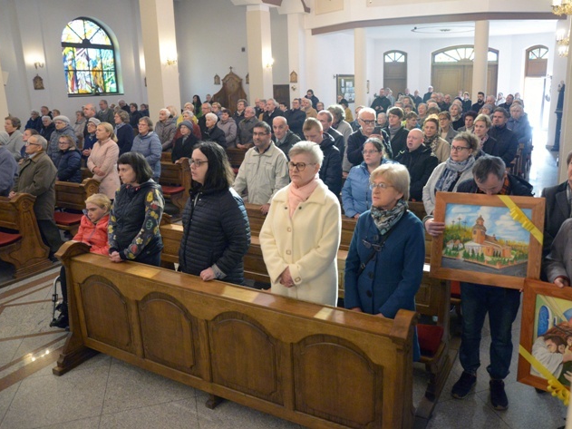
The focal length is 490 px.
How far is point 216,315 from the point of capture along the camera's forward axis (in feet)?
9.67

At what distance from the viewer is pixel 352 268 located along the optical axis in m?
2.83

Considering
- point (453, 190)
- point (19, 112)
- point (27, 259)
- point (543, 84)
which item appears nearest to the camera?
point (453, 190)

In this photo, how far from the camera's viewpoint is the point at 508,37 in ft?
68.8

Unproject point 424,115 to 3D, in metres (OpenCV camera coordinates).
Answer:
(2.67, -1.90, 9.46)

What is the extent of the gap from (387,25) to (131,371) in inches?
537

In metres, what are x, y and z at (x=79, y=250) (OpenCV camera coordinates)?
(-1.57, 0.27, 3.72)

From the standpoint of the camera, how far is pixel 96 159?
20.6 feet

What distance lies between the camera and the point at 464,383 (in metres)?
3.16

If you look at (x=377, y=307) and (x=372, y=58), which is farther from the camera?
(x=372, y=58)

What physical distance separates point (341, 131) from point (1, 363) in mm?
5106

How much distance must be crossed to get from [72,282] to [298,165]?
6.65 ft

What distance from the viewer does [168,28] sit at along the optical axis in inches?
402

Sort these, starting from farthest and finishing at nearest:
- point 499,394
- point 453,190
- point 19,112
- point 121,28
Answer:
point 121,28, point 19,112, point 453,190, point 499,394

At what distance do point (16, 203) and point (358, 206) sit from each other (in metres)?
3.85

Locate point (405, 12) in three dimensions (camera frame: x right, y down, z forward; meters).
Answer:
(3.44, -5.82, 14.17)

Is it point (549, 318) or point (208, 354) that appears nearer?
point (549, 318)

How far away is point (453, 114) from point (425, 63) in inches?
566

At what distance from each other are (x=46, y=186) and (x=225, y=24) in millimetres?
14346

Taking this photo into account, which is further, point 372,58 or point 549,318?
point 372,58

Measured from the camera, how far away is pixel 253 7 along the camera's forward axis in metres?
13.6

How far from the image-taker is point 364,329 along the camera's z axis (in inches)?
95.3

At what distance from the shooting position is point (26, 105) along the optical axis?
45.9ft
